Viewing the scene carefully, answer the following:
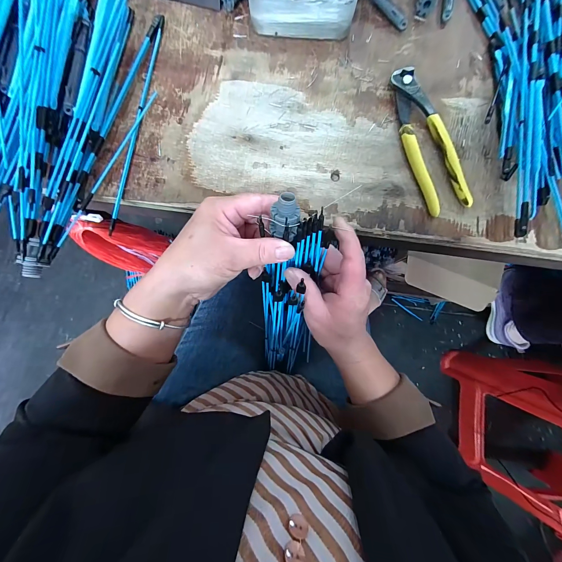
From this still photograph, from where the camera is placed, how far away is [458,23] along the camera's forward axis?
1.024ft

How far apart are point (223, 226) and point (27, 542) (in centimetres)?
20.0

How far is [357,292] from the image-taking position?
0.214 meters

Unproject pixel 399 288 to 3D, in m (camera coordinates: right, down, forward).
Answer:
(0.485, 0.030, 1.050)

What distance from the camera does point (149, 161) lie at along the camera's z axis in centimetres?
28.3

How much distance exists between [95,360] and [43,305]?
1.301 metres

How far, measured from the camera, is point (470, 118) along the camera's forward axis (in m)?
0.295

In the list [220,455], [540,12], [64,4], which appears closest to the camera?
[220,455]

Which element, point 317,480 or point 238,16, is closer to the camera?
point 317,480

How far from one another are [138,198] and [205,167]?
0.265 feet

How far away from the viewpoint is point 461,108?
0.975 feet

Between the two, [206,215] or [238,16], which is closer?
[206,215]

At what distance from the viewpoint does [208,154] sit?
0.286 meters

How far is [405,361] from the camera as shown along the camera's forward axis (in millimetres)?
1041

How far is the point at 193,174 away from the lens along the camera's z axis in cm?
28.2

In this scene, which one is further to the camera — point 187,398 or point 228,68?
point 187,398

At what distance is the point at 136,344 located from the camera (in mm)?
213

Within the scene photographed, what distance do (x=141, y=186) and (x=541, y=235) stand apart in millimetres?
437

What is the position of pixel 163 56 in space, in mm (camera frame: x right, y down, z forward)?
(-138, -263, 300)

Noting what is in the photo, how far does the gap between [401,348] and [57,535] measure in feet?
3.640

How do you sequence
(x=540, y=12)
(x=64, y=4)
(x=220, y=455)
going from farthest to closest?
(x=540, y=12) → (x=64, y=4) → (x=220, y=455)

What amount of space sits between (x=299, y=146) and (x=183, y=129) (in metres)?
0.133

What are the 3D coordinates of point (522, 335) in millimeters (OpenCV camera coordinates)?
(703, 158, 745)
